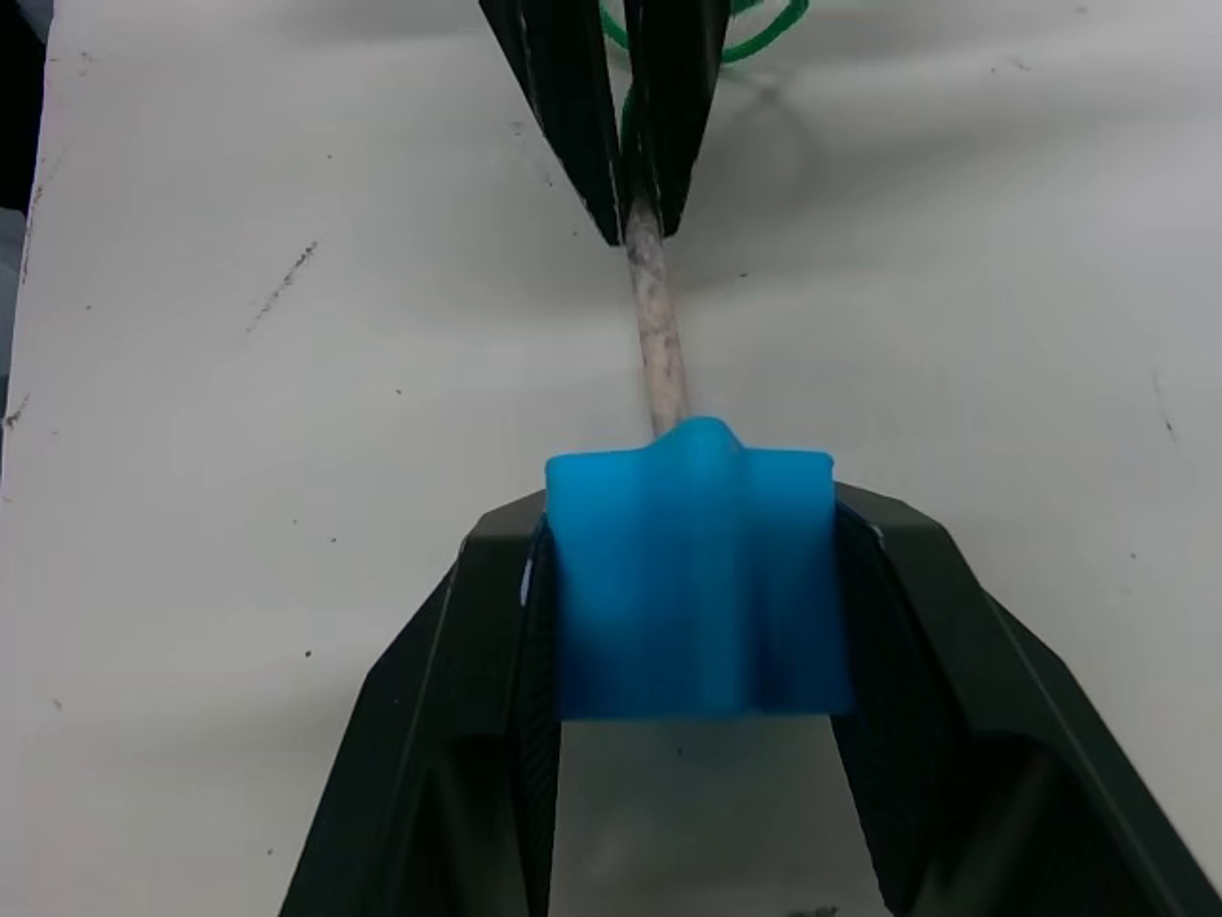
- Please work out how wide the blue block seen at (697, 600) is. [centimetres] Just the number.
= 3.0
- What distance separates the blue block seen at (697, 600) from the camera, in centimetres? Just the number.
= 7.6
